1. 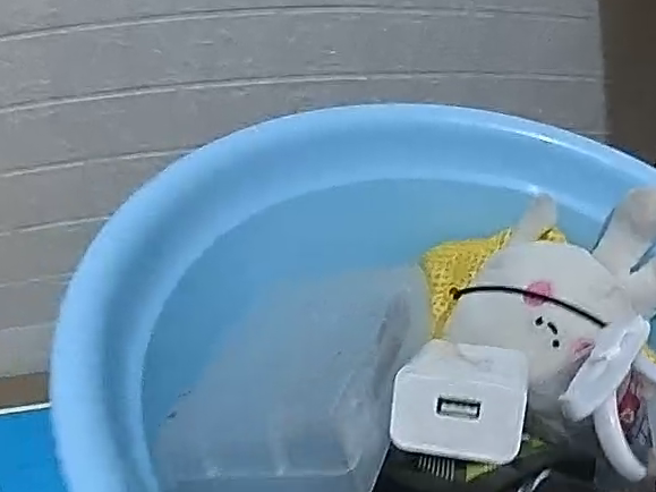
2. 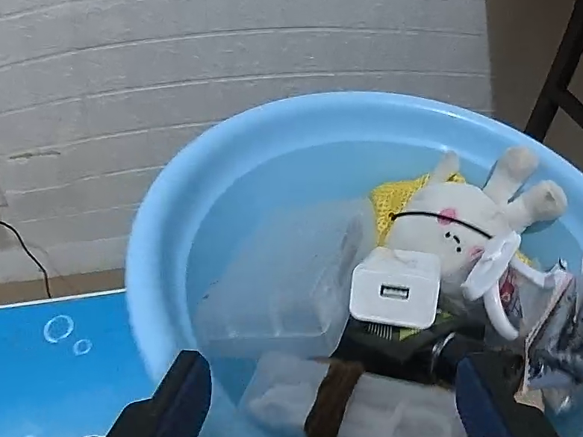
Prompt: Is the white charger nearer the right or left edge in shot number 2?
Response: right

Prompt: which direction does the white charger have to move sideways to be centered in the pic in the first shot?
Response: left

